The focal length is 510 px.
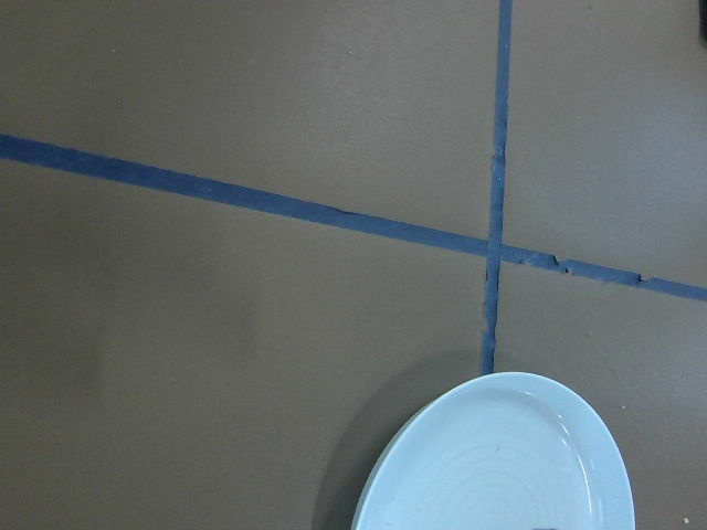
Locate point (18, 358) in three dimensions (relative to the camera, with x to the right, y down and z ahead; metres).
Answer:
(-0.131, 0.035, 0.200)

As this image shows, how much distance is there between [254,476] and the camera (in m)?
0.23

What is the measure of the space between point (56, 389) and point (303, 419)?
106mm

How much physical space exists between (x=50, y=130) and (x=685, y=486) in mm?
441

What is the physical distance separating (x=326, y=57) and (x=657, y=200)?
26.5 centimetres

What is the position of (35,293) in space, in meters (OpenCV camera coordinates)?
(-0.127, 0.010, 0.204)

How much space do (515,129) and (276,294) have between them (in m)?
0.18

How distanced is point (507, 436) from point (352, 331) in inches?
4.46

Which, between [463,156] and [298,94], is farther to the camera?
[463,156]

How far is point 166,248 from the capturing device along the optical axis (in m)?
0.23

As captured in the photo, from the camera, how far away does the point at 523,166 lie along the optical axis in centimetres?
32.1

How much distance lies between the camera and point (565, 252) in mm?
329

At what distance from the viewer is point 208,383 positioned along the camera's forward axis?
22.9 cm

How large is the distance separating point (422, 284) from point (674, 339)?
21.5cm

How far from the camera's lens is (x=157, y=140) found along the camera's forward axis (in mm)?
229

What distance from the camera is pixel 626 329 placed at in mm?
348

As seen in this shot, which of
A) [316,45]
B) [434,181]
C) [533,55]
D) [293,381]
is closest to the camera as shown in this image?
[293,381]

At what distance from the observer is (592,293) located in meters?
0.34

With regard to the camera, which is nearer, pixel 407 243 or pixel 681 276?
pixel 407 243

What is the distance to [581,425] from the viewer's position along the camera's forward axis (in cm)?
30.6

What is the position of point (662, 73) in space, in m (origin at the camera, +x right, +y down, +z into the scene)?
(0.235, -0.149, 0.390)

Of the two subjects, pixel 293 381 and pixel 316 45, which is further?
pixel 316 45

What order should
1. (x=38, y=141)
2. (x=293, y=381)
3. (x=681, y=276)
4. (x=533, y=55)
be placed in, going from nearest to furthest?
1. (x=38, y=141)
2. (x=293, y=381)
3. (x=533, y=55)
4. (x=681, y=276)
